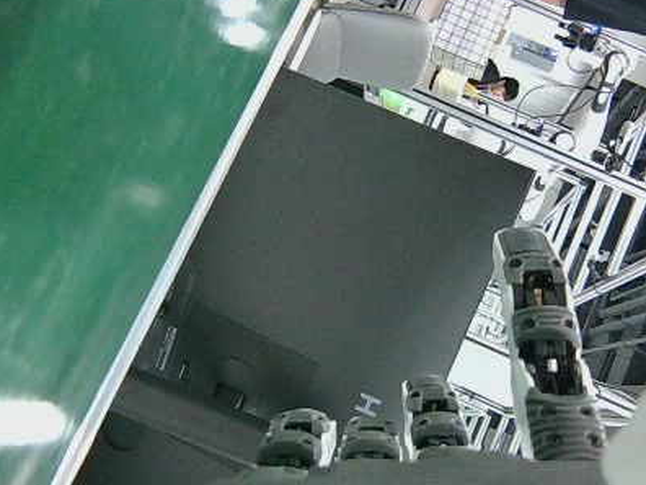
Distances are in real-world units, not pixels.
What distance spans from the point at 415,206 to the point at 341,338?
4.83 inches

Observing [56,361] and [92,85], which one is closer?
[92,85]

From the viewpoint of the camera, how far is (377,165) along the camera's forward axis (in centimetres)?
59.9

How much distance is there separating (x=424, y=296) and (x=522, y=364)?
1.354 feet

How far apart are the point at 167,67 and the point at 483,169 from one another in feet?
1.331

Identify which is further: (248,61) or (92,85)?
(248,61)

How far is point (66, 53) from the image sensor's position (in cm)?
15.7

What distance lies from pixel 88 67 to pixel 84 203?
39mm

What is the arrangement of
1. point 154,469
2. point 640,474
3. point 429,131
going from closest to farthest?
point 640,474
point 429,131
point 154,469

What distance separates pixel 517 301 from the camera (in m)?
0.197

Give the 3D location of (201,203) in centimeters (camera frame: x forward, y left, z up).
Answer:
(28.8, 4.5, 1.4)

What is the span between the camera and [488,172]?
1.896ft

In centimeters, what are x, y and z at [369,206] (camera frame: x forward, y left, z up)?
(60.2, -3.7, 2.8)

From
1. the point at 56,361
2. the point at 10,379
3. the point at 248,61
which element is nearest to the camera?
the point at 10,379

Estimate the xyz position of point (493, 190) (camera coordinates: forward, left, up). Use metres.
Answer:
(0.578, -0.132, 0.040)

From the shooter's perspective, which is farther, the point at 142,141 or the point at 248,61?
the point at 248,61

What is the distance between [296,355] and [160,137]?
41.9cm

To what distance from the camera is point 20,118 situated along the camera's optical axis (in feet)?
0.497

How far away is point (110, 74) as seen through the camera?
178 mm

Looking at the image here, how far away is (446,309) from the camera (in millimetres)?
593

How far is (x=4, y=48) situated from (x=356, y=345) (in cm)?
49.4

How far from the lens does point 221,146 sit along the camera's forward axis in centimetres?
27.8

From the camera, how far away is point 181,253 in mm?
291
